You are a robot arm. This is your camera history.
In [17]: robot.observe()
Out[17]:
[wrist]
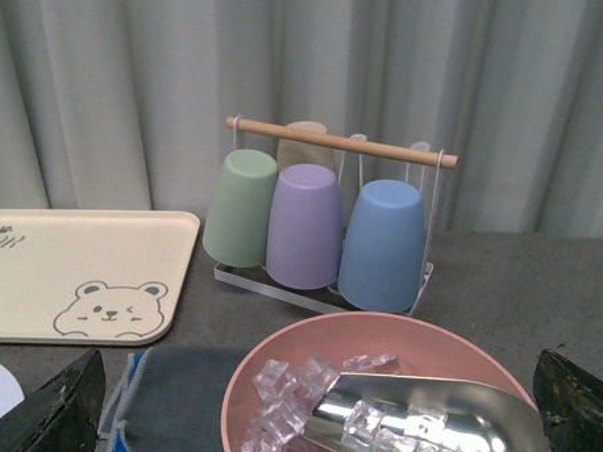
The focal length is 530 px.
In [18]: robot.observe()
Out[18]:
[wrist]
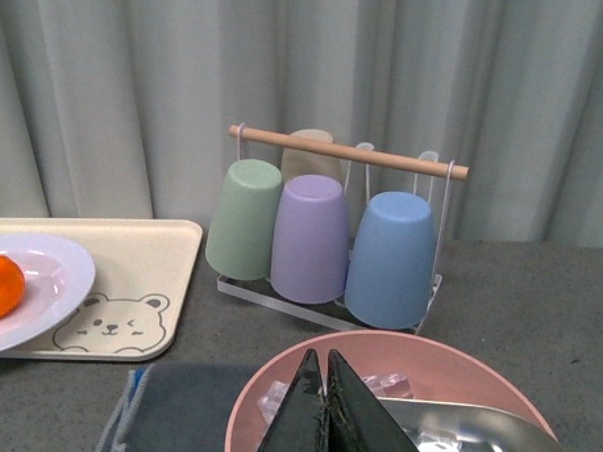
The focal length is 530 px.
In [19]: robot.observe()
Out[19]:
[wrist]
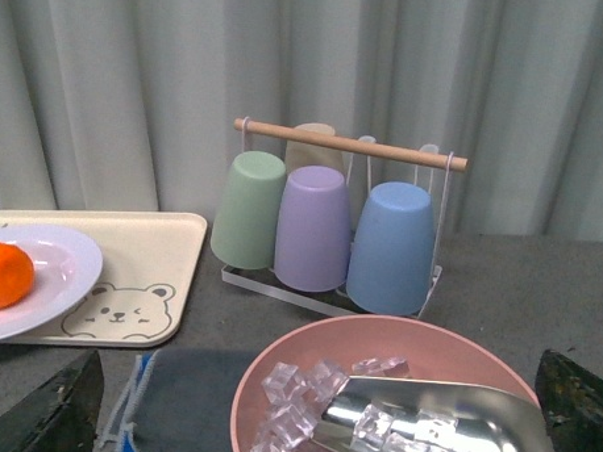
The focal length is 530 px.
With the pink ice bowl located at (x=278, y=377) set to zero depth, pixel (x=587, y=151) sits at 0.351 m.
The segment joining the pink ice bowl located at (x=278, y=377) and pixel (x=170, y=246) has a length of 0.355 m.
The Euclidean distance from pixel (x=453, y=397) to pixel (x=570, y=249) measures 0.459 m.
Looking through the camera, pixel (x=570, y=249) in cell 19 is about 0.716 m away.
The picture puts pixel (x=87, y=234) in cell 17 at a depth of 0.696 m.
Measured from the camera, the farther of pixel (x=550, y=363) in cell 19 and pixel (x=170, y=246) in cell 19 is pixel (x=170, y=246) in cell 19.
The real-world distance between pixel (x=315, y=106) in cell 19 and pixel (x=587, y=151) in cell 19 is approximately 0.369 m.
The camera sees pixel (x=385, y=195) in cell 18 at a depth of 0.473 m.
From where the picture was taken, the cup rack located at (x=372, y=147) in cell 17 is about 0.540 m away.
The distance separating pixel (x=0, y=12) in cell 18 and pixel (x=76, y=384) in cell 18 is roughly 0.437 m.
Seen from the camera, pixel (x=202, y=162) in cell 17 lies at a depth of 0.696 m.
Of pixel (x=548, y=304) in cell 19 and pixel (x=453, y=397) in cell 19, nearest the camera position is pixel (x=453, y=397) in cell 19.
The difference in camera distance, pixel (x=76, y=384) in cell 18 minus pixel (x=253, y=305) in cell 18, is -0.116 m.
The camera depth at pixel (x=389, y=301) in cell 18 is 0.467 m.
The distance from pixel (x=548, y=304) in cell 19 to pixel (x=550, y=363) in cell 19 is 0.562 m.
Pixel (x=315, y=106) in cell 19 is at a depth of 0.682 m.
